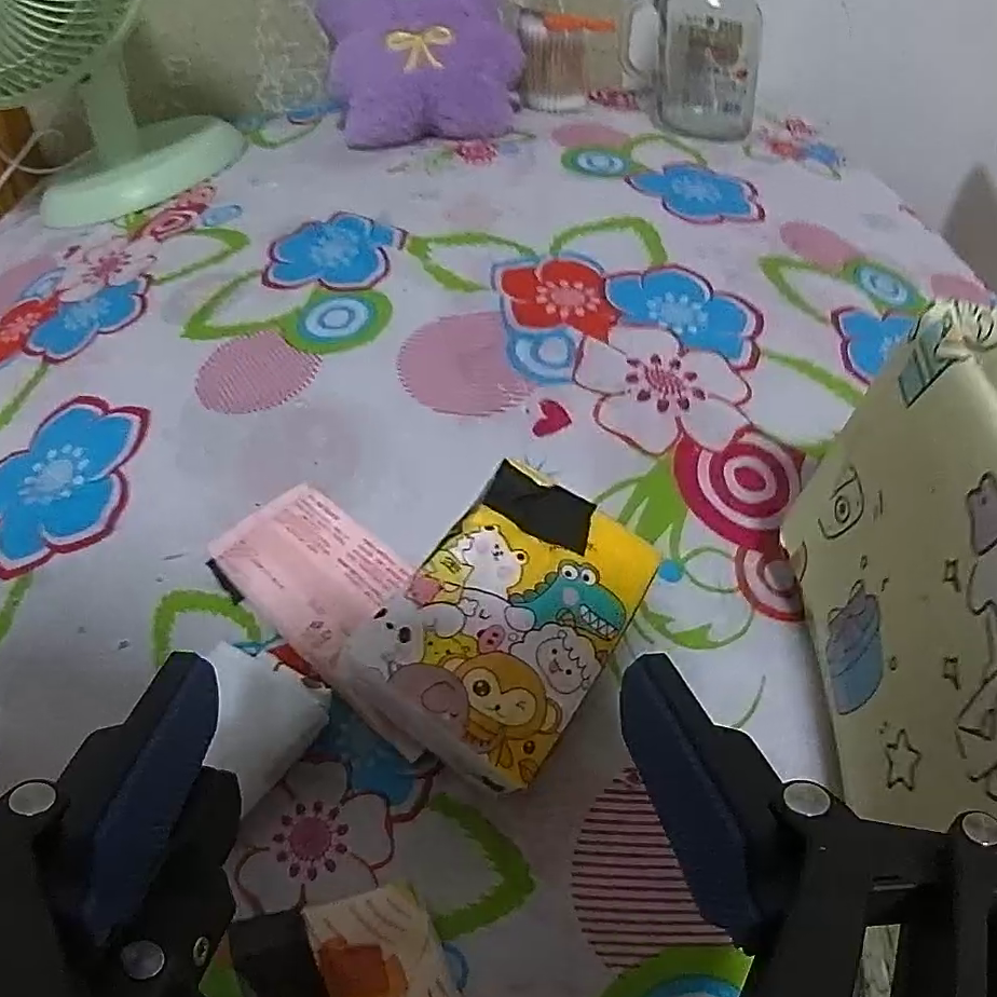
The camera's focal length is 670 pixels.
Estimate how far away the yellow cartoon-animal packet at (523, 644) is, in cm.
15.7
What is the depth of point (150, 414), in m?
0.254
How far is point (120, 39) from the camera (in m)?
0.309
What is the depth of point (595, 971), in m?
0.117
